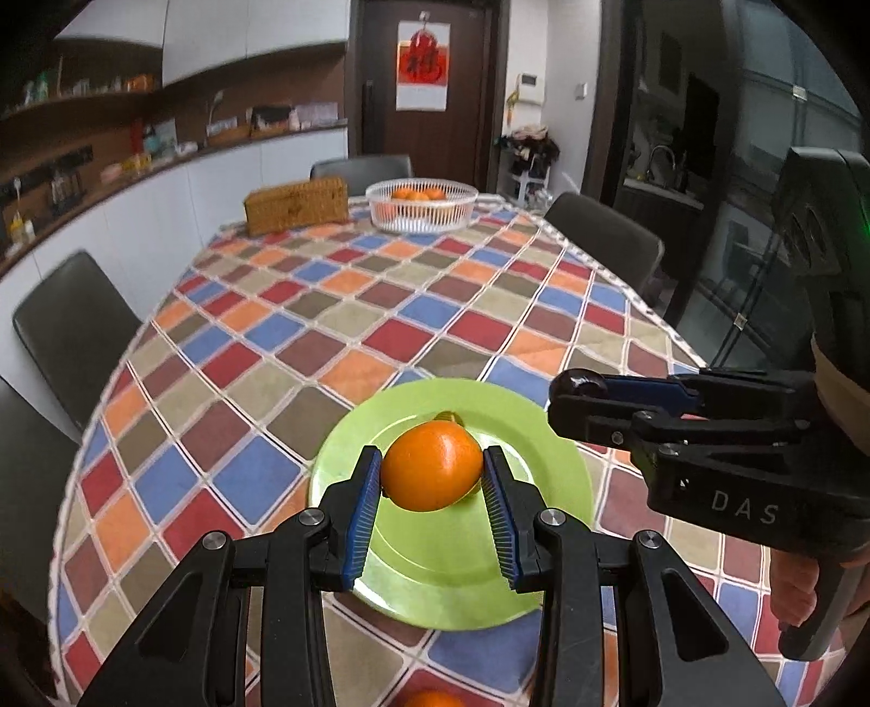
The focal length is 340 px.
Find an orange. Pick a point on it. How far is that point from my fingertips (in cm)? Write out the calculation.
Where the fingertips would meet: at (430, 457), depth ≈ 13.1 cm
Orange: at (433, 465), depth ≈ 10.1 cm
Forward = object depth − fingertip depth = 10.1 − 13.1 = -3.0 cm
Right of the fingertips ≈ 0.1 cm
Down from the fingertips ≈ -0.5 cm
Total distance = √(forward² + right² + down²) = √((-3.0)² + 0.1² + (-0.5)²) = 3.0 cm
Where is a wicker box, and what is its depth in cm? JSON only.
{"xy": [312, 202], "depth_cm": 66.8}
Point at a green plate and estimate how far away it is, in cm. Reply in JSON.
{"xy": [430, 572], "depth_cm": 19.8}
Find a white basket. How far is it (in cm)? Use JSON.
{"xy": [391, 214], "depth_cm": 66.6}
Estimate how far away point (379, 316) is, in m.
0.428
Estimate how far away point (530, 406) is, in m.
0.295
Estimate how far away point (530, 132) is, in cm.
157.5
